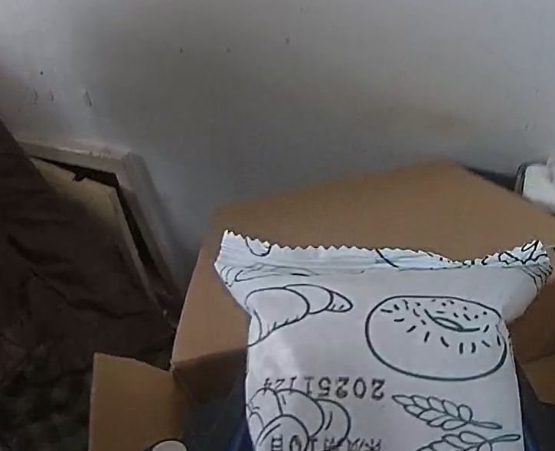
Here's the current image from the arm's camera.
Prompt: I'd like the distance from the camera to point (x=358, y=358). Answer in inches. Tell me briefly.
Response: The z-distance from the camera to point (x=358, y=358) is 3.3 inches.

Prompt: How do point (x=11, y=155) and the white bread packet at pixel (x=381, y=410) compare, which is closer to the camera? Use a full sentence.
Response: Of point (x=11, y=155) and the white bread packet at pixel (x=381, y=410), the camera is closer to the white bread packet at pixel (x=381, y=410).

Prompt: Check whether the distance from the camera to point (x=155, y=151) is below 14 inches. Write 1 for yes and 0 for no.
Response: 0

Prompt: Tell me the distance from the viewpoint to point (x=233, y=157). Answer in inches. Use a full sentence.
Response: From the viewpoint of this photo, point (x=233, y=157) is 22.6 inches away.

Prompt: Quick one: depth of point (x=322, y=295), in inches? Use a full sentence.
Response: By my estimate, point (x=322, y=295) is 3.8 inches from the camera.

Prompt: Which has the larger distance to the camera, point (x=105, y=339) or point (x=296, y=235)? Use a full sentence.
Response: Depth comparison of point (x=105, y=339) and point (x=296, y=235): the farther is point (x=105, y=339).

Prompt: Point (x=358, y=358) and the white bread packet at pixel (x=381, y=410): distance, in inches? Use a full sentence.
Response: Going straight from point (x=358, y=358) to the white bread packet at pixel (x=381, y=410) covers 0.4 inches.

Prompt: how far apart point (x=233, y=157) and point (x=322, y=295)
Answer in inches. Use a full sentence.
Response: Measured point to point, point (x=233, y=157) and point (x=322, y=295) are 19.4 inches apart.

